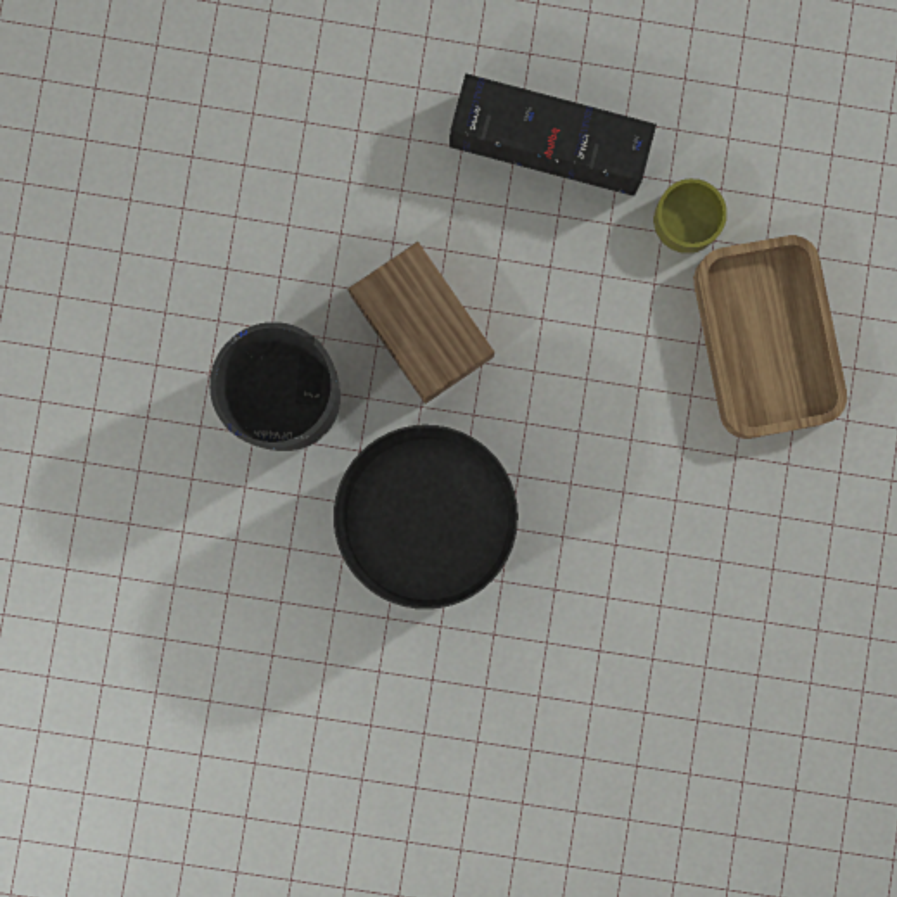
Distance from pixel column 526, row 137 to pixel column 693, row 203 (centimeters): 11
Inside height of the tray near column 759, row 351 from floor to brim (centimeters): 1
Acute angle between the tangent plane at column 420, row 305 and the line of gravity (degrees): 90
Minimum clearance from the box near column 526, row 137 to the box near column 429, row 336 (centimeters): 7
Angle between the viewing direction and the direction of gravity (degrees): 4
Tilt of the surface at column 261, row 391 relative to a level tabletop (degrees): 0
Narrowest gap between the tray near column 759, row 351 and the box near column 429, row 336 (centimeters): 13
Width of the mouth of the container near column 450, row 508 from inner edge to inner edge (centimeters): 10
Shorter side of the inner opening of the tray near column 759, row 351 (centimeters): 6
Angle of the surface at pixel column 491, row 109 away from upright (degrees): 90
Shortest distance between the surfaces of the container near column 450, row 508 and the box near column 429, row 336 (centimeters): 2
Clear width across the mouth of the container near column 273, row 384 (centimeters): 6
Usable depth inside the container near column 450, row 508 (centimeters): 6
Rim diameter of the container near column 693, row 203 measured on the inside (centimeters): 4
